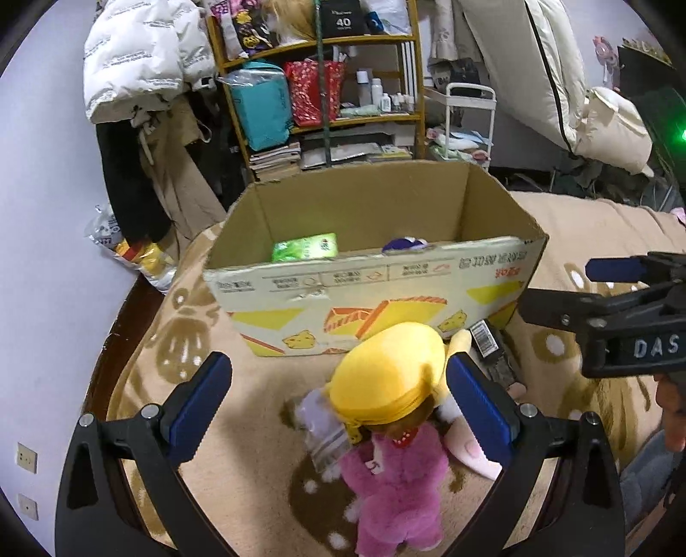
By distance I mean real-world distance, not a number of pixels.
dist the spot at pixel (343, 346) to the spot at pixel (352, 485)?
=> 11.8 cm
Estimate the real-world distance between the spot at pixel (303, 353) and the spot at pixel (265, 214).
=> 15.9 cm
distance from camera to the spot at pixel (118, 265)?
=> 82.5 cm
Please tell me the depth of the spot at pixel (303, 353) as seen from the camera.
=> 23.0 cm
